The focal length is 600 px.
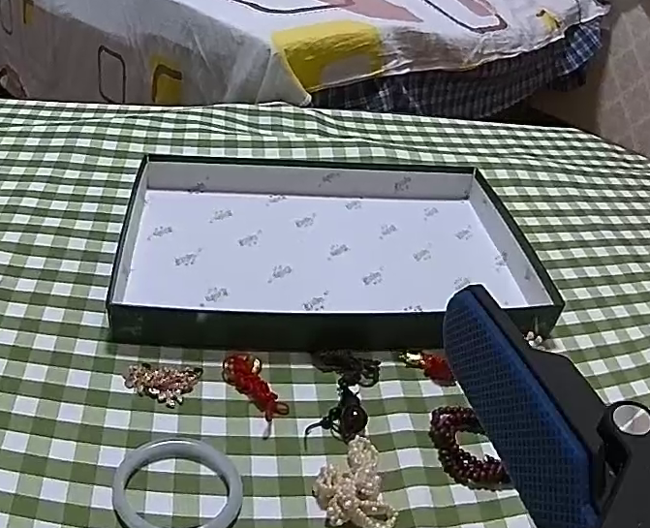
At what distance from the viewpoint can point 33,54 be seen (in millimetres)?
1228

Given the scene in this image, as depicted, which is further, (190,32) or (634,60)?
(634,60)

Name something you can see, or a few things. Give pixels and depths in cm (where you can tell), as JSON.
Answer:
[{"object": "dark red bead bracelet", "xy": [463, 445]}, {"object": "empty tray", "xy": [325, 326], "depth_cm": 39.9}, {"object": "pale jade bangle", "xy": [177, 491]}, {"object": "green-and-white checked counter", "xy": [6, 239], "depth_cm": 44.8}, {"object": "red knotted tassel", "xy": [255, 377], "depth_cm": 37.7}]

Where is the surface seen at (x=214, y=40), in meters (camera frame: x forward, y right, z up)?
(0.812, -0.156, 0.323)

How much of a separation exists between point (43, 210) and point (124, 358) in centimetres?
19.7

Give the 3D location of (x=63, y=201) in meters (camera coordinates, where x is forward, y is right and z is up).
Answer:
(0.508, -0.238, 0.052)

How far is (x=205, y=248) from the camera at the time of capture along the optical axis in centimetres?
48.5

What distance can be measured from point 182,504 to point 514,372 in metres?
0.258

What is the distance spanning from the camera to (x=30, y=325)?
15.07 inches

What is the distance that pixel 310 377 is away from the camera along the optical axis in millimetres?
397

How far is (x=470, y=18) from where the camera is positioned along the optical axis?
120.8cm

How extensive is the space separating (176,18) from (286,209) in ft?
1.596

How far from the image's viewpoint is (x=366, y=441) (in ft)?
1.149

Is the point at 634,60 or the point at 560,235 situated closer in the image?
the point at 560,235

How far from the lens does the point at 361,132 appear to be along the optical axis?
29.76 inches

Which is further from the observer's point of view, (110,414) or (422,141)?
(422,141)

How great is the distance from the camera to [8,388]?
0.337 metres

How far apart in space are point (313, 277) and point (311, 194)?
12.3 centimetres
